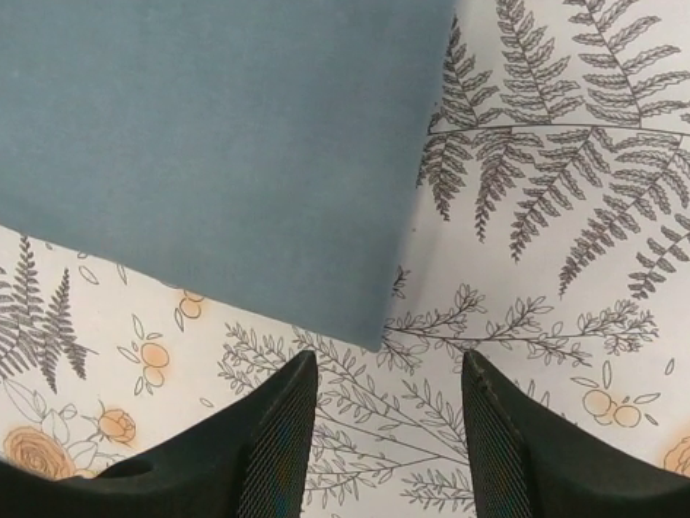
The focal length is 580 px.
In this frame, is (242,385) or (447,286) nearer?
(447,286)

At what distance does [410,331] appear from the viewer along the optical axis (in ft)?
0.643

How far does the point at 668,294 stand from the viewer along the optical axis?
0.165 meters

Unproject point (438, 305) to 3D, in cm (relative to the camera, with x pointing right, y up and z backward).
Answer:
(3.1, -1.6, -19.0)

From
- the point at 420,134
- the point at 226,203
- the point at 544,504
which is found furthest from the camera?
the point at 226,203

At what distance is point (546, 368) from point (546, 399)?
0.037ft

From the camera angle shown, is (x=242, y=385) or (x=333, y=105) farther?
(x=242, y=385)

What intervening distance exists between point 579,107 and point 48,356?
0.765 feet

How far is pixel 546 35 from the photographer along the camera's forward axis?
0.525 ft

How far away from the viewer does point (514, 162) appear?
6.74 inches

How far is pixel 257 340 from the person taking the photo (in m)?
0.218

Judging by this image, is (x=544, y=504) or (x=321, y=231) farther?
(x=321, y=231)

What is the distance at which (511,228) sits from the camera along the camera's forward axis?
176 millimetres

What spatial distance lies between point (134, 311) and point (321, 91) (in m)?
0.118

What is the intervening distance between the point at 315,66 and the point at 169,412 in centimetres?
15.1

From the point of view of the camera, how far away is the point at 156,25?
19.3cm

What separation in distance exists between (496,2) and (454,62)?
0.77 inches

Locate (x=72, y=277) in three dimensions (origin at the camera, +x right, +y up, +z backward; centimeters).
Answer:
(-11.0, -0.8, -24.0)

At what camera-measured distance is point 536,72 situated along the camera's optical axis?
163mm

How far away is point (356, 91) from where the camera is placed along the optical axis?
0.587 ft

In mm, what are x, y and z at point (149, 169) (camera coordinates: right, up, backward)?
(-67, 30, -205)

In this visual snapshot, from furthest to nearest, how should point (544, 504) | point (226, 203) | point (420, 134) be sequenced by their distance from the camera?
point (226, 203) → point (420, 134) → point (544, 504)

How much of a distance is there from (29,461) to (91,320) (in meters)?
0.092
